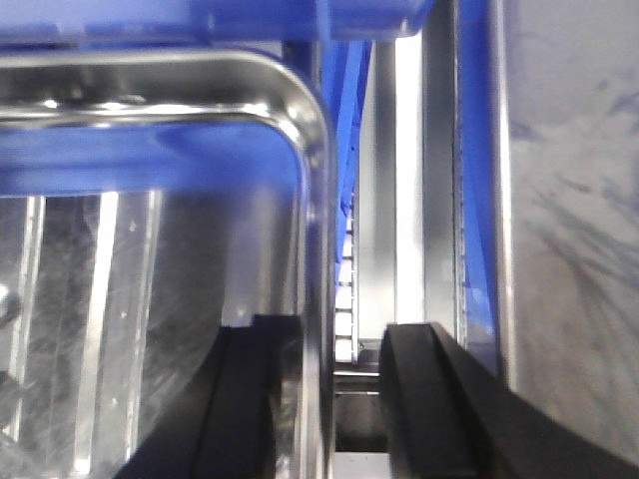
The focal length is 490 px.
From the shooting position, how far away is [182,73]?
0.477ft

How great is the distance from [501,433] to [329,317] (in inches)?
2.48

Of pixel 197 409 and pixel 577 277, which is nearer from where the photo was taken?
pixel 197 409

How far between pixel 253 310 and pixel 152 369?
42mm

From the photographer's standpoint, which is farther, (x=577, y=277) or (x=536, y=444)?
(x=577, y=277)

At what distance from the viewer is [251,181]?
6.56 inches

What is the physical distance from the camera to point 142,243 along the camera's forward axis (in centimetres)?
17.5

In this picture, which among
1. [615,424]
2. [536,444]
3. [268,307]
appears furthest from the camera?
[268,307]

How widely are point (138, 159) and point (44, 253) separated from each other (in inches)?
1.99

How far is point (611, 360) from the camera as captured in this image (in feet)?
0.42

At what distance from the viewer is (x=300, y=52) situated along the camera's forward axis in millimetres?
163

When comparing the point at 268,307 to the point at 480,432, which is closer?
the point at 480,432

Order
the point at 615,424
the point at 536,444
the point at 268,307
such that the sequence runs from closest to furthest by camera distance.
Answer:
the point at 536,444 < the point at 615,424 < the point at 268,307

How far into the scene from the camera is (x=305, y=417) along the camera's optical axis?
128 millimetres

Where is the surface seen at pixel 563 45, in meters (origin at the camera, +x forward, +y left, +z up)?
(0.132, -0.064, 0.047)

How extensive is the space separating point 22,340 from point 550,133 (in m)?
0.18

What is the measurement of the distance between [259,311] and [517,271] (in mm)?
83

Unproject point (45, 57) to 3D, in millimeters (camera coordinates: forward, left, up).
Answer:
(145, 79, 48)

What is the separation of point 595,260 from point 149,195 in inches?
5.53

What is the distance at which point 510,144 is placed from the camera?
0.13m

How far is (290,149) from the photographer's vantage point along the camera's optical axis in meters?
0.16

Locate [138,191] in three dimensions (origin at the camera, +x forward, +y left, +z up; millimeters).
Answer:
(175, 63, 11)

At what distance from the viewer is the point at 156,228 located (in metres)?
0.17
